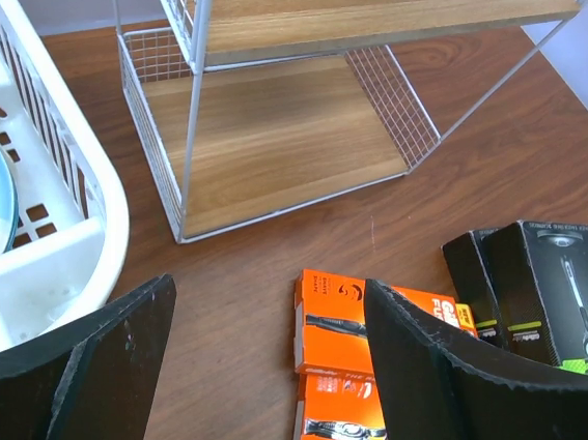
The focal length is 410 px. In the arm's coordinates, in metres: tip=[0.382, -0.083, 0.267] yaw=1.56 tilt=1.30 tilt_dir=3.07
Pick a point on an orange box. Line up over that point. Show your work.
Orange box: pixel (339, 423)
Where the gripper would land: (209, 364)
Gap right in the image ≈ 0.117 m
Gap up in the image ≈ -0.049 m
Image right, in the arm's axes = (cos(yaw), sin(yaw)) = (cos(1.56), sin(1.56)) = (0.011, 1.000)
Image up, in the arm's axes = (-sin(yaw), cos(yaw)) = (-1.000, 0.011)
Move = gap right × image right + gap up × image up = 0.117 × (0.011, 1.000) + (-0.049) × (-1.000, 0.011) = (0.050, 0.116) m
New position = tip + move = (0.382, -0.083) + (0.050, 0.116) = (0.432, 0.033) m
Distance to move = √(0.050² + 0.116²) = 0.126 m
Lined up before moving (within 0.02 m)? 0.126 ≥ 0.02, so no
